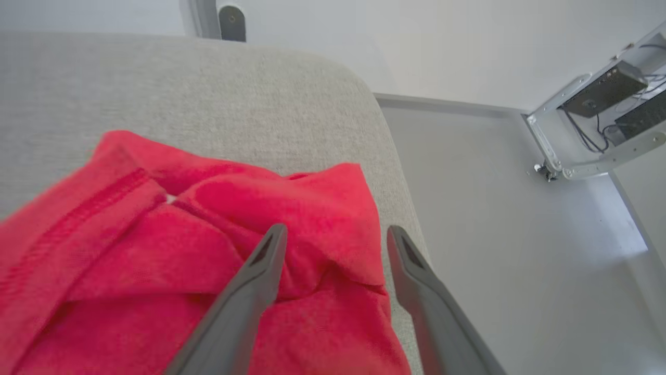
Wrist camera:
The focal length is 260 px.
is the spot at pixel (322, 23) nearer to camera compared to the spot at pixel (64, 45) no
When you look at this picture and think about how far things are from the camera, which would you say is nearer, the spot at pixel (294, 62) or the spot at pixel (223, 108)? Between the spot at pixel (294, 62) and the spot at pixel (223, 108), the one closer to the camera is the spot at pixel (223, 108).
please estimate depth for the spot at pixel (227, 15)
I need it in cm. The spot at pixel (227, 15) is at a depth of 46.0cm.
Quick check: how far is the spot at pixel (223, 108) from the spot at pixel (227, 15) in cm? The segment joining the spot at pixel (223, 108) and the spot at pixel (227, 15) has a length of 34.9cm.
